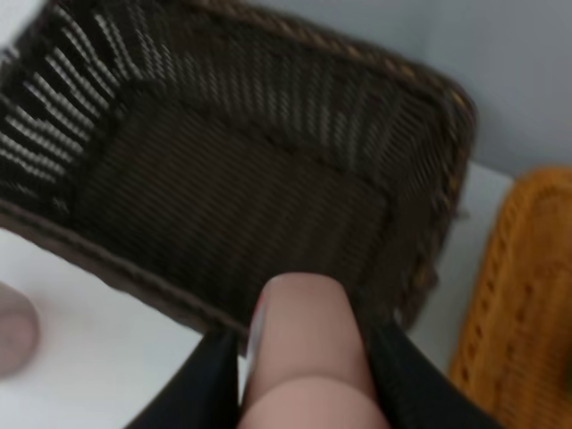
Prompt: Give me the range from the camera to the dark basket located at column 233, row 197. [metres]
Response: 0.427m

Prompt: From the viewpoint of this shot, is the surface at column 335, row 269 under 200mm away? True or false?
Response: False

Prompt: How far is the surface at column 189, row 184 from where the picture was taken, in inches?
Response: 17.0in

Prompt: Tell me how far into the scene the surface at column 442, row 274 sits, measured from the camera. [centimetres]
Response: 39.5cm

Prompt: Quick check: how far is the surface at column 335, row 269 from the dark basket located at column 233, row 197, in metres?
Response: 0.099m

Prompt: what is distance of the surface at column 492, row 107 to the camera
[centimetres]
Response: 37.8cm

